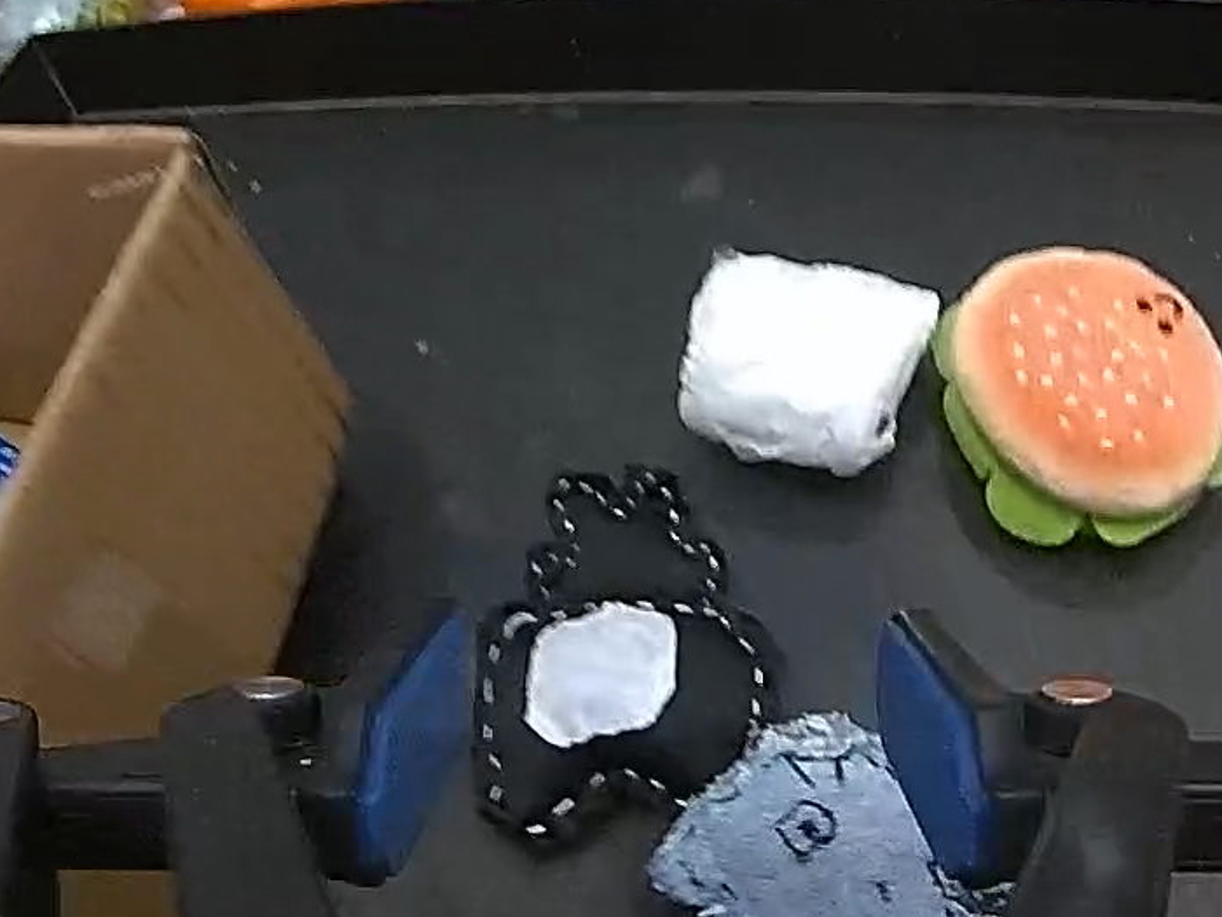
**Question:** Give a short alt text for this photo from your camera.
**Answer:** Gripper over soft toys beside a cardboard box

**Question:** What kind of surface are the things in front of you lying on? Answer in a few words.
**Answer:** A flat, dark surface

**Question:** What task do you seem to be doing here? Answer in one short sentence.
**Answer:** I seem to be picking up soft items, probably to put them in the cardboard box.

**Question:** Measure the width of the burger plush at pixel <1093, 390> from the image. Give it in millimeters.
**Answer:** About 52 mm, judging by the image.

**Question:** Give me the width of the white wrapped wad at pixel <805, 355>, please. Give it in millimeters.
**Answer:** 43 mm wide.

